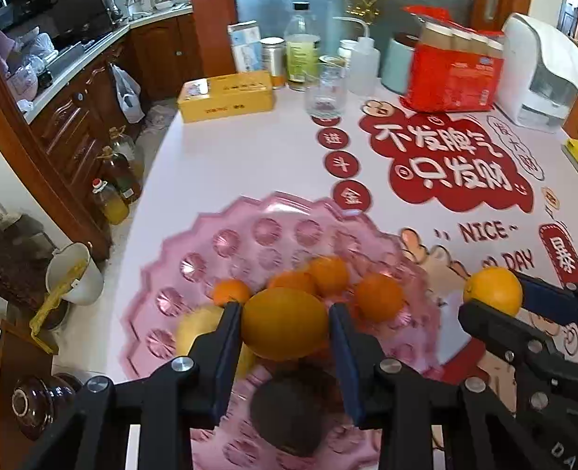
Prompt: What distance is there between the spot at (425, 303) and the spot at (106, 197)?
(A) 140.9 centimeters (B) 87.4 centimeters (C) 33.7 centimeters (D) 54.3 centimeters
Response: A

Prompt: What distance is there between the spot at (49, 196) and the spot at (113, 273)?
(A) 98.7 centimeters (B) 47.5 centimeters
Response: B

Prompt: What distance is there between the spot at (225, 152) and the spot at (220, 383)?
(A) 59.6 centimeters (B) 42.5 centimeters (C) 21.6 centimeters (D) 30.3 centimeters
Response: B

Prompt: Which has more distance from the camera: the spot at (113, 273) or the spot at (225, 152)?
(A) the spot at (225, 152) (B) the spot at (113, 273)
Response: B

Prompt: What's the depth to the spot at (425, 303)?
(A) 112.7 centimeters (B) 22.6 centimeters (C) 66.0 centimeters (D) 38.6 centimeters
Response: B

